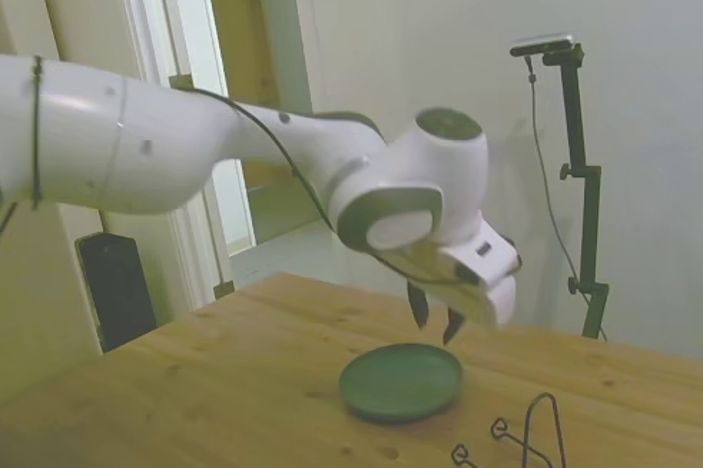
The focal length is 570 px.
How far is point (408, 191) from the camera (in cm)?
54.2
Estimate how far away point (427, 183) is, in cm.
55.1
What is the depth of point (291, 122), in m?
0.595
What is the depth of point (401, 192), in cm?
54.0
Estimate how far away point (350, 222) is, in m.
0.544
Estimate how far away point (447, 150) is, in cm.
54.4
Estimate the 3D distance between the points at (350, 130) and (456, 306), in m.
0.262
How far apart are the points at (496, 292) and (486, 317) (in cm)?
4.9
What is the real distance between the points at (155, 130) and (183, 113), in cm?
3.3
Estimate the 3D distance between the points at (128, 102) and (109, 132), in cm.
3.1
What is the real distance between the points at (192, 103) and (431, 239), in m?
0.290
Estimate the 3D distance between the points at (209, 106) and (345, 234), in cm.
17.4
